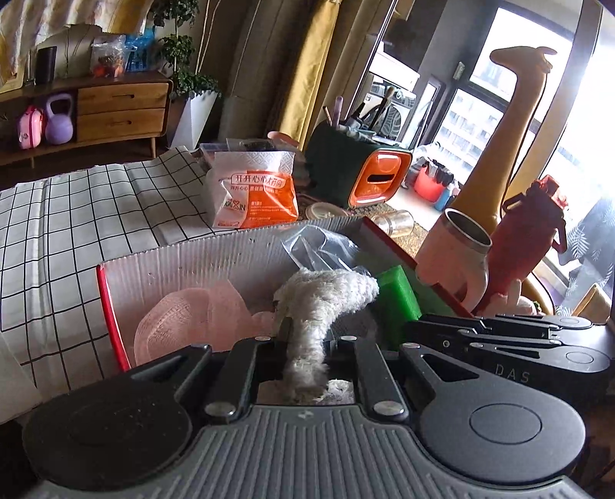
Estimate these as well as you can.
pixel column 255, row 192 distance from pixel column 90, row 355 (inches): 11.1
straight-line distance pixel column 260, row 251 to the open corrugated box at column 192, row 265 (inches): 2.6
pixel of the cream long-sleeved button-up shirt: not in the image
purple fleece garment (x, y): can't see any purple fleece garment
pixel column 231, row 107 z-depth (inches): 61.3
